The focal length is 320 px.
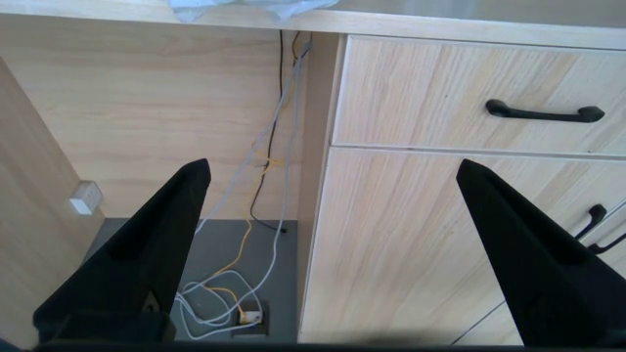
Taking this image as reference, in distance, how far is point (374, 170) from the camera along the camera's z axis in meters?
0.393

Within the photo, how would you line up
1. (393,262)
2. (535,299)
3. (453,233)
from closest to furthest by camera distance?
(535,299)
(453,233)
(393,262)

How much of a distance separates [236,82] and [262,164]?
0.287 m

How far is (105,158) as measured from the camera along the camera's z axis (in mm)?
1011

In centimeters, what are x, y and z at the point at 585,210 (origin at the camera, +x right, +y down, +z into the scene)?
(37.6, 3.4, 45.5)

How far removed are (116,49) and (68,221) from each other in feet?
1.910

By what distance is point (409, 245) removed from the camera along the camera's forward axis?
513mm

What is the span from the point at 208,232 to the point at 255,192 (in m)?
0.244

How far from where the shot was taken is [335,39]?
0.294 metres

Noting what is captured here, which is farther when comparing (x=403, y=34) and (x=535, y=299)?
(x=403, y=34)

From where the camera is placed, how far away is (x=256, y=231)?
119.8cm

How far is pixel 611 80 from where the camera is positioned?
0.311 metres

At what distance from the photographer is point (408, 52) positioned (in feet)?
0.941

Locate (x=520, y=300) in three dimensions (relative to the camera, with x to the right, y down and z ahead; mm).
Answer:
(58, 32, 92)

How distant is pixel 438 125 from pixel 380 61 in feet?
0.333

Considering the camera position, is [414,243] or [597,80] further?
[414,243]

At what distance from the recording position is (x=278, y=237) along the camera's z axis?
1186 mm

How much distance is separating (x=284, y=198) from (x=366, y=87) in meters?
0.857

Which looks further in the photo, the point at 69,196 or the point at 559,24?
the point at 69,196

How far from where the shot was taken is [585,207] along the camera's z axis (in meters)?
0.449

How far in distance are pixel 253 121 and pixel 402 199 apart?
23.44 inches

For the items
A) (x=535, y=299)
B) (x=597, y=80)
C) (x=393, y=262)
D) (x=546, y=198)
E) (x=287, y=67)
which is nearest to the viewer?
(x=535, y=299)

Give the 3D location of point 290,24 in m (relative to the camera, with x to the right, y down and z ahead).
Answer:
(-0.020, -0.131, 0.263)
